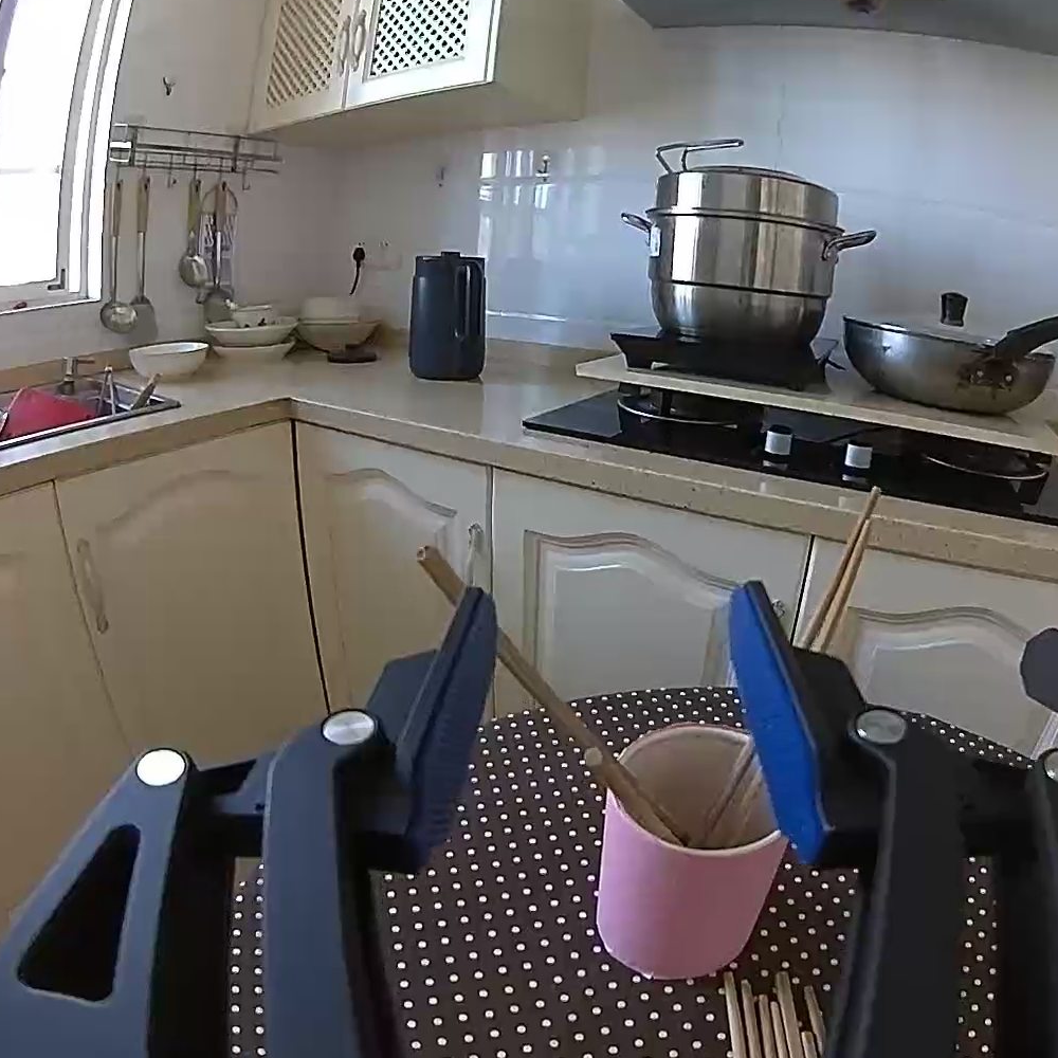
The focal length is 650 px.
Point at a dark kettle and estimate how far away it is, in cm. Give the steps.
Pixel: (447, 295)
Endpoints: (410, 314), (484, 316)
Size in the image = sqrt((484 - 410)**2 + (316 - 314)**2) = 74 px
Actual size ~ 13.8 cm
Distance from the camera = focal length * actual size / size in the image = 650 * 13.8 / 74 = 121.2 cm
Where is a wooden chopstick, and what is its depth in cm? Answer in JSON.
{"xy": [541, 692], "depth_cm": 22.0}
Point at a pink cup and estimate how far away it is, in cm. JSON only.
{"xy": [676, 912], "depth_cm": 21.7}
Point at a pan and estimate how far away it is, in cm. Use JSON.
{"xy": [941, 367], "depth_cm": 71.5}
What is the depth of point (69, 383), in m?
0.92
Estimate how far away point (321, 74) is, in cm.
115.9
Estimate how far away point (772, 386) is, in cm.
83.1
